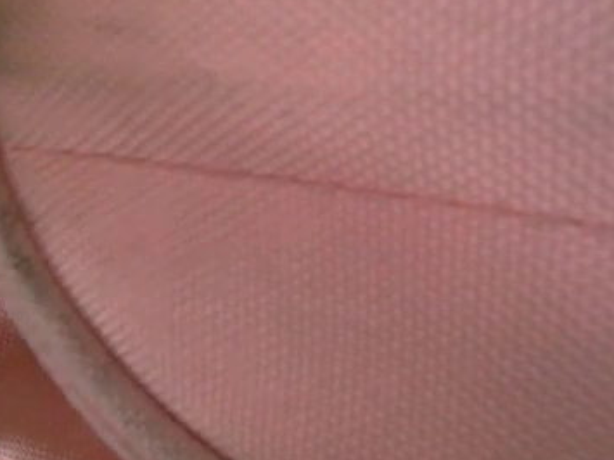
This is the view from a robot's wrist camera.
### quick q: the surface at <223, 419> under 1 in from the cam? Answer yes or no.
no

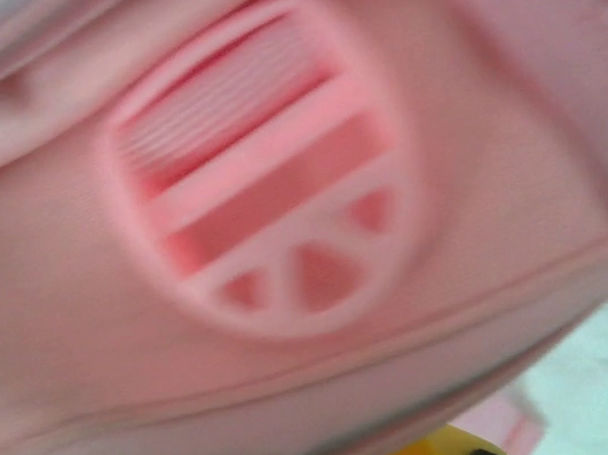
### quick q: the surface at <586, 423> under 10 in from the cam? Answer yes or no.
yes

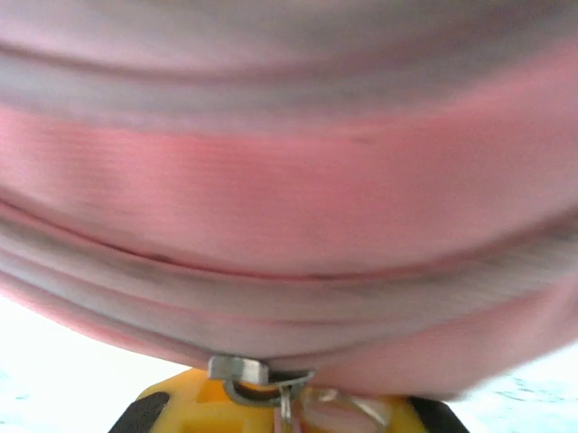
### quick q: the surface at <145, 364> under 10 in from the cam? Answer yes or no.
yes

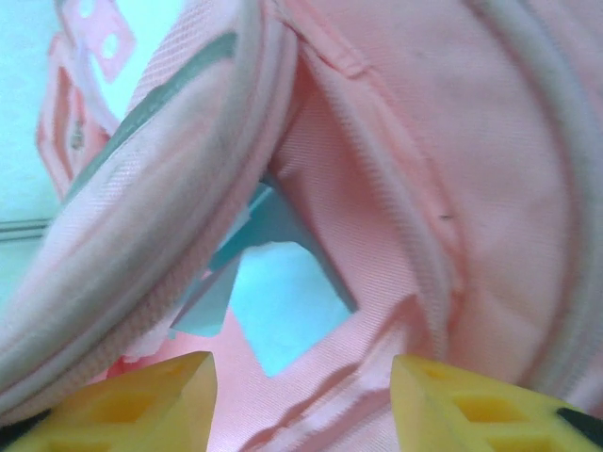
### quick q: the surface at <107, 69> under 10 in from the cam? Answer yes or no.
yes

